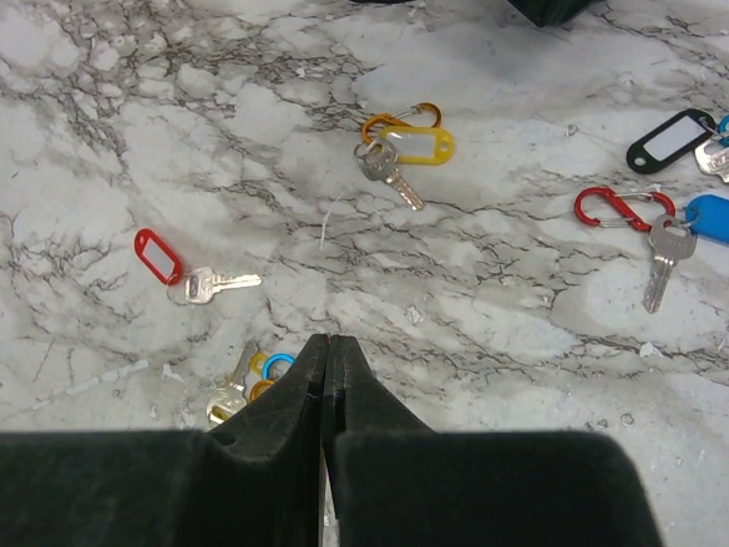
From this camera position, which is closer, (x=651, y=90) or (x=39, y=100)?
(x=651, y=90)

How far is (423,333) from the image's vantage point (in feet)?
0.921

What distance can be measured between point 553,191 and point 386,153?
10.2 centimetres

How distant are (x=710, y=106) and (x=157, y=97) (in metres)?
0.367

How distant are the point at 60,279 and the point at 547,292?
32.6cm

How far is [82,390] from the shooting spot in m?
0.316

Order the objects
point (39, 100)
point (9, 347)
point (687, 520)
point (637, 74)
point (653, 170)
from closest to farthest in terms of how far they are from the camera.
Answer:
point (687, 520), point (653, 170), point (637, 74), point (9, 347), point (39, 100)

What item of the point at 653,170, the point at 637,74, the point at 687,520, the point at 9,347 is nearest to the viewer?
the point at 687,520

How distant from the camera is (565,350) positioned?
26.2cm

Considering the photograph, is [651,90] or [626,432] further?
[651,90]

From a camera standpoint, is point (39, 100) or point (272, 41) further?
point (39, 100)

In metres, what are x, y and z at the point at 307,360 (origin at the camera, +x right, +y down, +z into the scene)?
(-0.014, 0.021, 0.118)

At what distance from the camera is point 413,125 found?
0.318 m

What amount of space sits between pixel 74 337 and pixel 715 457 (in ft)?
1.254

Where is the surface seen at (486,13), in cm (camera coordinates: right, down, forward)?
(8.1, -17.3, 32.9)

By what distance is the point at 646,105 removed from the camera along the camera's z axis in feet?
0.950

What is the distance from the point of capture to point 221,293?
1.030ft

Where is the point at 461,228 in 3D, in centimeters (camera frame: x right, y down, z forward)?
(5.7, -2.6, 29.3)

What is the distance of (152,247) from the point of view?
0.329 metres

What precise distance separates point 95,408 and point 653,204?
359 mm

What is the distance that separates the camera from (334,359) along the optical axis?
0.391 ft

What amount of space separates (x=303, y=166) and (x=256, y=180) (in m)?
0.034

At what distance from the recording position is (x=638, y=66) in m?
0.297
